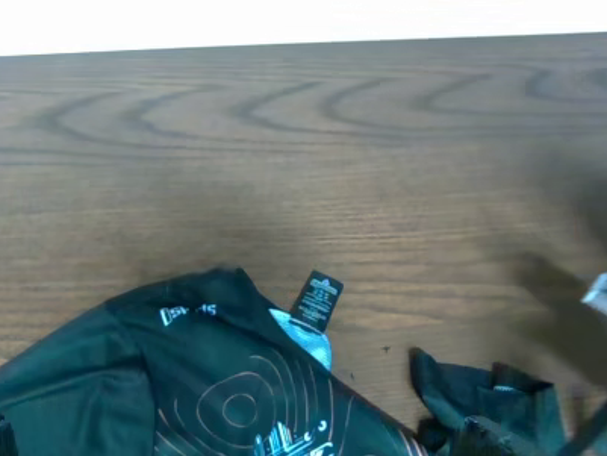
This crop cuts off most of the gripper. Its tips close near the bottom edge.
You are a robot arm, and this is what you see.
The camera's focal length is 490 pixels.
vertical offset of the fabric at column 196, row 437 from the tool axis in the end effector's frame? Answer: 7.8 in down
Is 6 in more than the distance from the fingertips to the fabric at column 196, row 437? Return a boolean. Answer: false
